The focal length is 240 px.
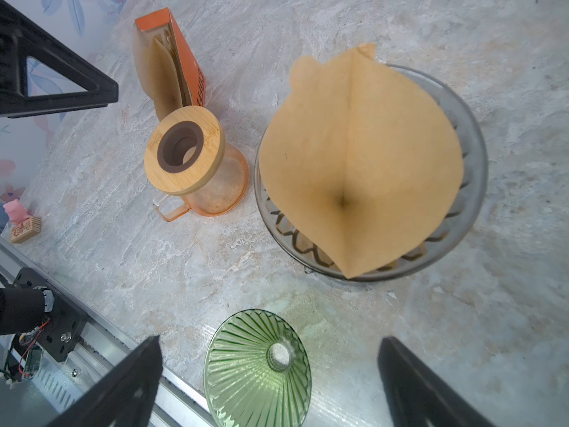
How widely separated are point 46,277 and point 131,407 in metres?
0.51

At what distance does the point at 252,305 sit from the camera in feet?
0.96

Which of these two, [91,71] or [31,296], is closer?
[91,71]

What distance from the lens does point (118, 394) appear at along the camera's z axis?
0.209 feet

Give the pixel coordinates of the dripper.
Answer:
[474,125]

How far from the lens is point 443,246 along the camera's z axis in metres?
0.11

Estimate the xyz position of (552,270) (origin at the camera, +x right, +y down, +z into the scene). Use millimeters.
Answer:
(241, 48, 231)

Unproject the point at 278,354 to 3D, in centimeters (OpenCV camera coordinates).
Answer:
(-0.8, 15.0, 27.2)

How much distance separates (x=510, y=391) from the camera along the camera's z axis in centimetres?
21.6

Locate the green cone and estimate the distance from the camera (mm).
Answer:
(254, 373), 248 mm

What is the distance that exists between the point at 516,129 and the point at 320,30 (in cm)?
28.9

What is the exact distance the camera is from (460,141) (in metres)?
0.12

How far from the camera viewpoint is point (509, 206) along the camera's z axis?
253 mm

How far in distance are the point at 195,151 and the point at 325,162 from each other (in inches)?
6.10

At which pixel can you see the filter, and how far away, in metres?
(357,158), 0.163 metres

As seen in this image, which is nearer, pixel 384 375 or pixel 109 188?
pixel 384 375

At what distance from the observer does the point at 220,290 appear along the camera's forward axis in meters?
0.31

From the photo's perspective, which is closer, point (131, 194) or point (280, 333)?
point (280, 333)

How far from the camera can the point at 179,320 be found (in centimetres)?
31.3

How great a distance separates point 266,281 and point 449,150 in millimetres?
234
